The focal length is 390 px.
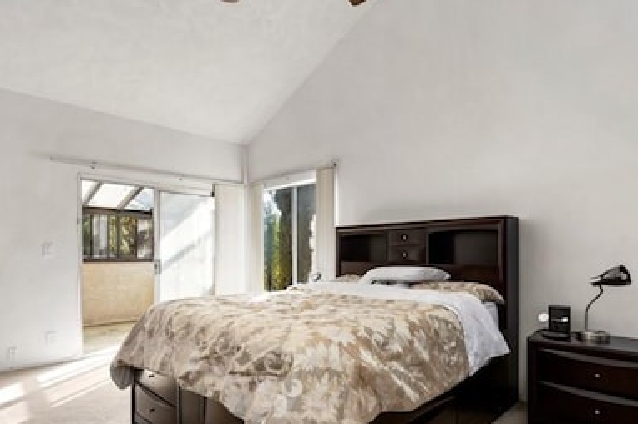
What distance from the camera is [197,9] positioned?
11.8 ft

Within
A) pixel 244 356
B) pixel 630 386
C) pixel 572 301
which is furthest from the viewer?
pixel 572 301

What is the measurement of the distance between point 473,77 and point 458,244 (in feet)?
4.53

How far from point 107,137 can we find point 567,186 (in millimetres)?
4371

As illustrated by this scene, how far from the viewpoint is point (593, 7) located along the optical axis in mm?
3004

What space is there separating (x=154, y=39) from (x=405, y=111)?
7.92 feet

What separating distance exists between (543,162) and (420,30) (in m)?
1.67

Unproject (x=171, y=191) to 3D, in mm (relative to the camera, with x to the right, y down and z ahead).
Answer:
(-1897, -237, 4921)

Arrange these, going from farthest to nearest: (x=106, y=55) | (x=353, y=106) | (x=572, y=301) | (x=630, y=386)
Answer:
1. (x=353, y=106)
2. (x=106, y=55)
3. (x=572, y=301)
4. (x=630, y=386)

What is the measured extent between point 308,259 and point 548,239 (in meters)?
2.60

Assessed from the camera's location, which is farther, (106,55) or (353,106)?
(353,106)

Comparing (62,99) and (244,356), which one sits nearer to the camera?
(244,356)

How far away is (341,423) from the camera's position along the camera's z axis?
1.30 m

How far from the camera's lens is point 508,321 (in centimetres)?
291

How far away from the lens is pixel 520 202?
10.5 feet

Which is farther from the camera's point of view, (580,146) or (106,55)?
(106,55)

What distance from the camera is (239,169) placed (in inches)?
223

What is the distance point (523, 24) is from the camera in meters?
3.30

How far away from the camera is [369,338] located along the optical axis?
1.63 m

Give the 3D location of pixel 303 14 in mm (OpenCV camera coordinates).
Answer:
(-185, -1879, 4065)

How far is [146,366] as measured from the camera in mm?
2051

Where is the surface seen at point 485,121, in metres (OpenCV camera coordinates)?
(1.32, -0.70, 3.41)

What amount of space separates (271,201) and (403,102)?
7.54 feet
